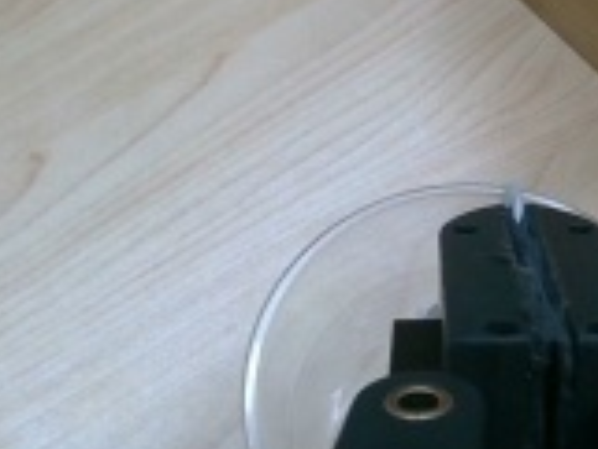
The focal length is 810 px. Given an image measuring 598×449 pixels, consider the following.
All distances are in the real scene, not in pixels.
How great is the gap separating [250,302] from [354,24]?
0.352 feet

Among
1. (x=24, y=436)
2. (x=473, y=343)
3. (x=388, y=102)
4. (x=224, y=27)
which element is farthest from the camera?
(x=224, y=27)

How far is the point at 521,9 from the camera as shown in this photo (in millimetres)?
278

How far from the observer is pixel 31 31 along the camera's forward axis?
29.1cm

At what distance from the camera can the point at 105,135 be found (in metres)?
0.266

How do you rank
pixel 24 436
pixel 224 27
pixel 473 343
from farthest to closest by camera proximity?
pixel 224 27 > pixel 24 436 > pixel 473 343

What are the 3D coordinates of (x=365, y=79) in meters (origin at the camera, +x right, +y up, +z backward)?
(0.023, 0.047, -0.269)

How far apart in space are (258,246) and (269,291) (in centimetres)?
1.5

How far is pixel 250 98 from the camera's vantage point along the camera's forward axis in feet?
0.882

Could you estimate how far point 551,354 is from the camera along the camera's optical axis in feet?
0.280

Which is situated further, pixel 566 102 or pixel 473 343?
pixel 566 102

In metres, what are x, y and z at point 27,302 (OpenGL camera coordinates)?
(-0.073, -0.022, -0.240)

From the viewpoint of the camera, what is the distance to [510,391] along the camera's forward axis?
3.30 inches

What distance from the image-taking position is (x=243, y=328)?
0.229 meters

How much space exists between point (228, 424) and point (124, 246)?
0.207 feet

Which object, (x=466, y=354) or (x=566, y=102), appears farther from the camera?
(x=566, y=102)

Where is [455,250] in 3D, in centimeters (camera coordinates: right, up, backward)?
(2.2, -0.4, -11.4)

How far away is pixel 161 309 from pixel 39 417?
41mm

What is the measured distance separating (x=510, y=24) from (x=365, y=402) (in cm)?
22.4

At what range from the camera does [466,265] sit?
106 millimetres

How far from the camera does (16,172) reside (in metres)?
0.262

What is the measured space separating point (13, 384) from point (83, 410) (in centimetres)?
2.1

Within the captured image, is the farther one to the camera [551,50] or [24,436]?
[551,50]
